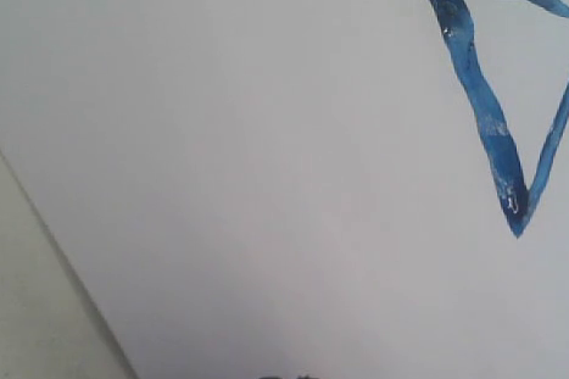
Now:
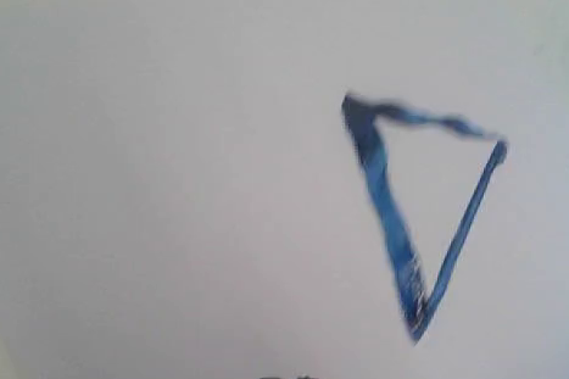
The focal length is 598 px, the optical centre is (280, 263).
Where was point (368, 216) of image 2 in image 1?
[456, 91]
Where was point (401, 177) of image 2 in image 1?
[490, 50]
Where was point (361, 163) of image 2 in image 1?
[444, 31]
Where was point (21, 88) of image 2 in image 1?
out of view
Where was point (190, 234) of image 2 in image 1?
[255, 96]
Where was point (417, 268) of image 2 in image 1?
[514, 154]
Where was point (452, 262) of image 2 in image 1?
[551, 151]
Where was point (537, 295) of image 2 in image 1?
out of view
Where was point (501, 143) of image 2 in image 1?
out of view
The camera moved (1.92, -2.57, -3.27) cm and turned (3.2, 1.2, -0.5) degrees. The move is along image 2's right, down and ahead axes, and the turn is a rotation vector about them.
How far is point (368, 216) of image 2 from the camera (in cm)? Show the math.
Same point in image 1: (456, 91)
Lens distortion: small
Without the rotation = (456, 91) rotated by (-3.2, -1.2, 0.5) degrees = (441, 129)
Parallax in y = 129 − 216 = -87 px
Pixels from centre = 129 − 263 = -134 px
Depth = (focal length × move down − pixels from centre × move ahead) / parallax = (598 × (-2.57) − (-134) × (-3.27)) / (-87) = (-1536.86 − 438.18) / (-87) = -1975.04 / (-87) = 22.7 cm
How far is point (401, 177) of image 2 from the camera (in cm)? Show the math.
Same point in image 1: (490, 50)
Lens distortion: small
Without the rotation = (490, 50) rotated by (-3.2, -1.2, 0.5) degrees = (474, 90)
Parallax in y = 90 − 177 = -87 px
Pixels from centre = 90 − 263 = -173 px
Depth = (focal length × move down − pixels from centre × move ahead) / parallax = (598 × (-2.57) − (-173) × (-3.27)) / (-87) = (-1536.86 − 565.71) / (-87) = -2102.57 / (-87) = 24.2 cm
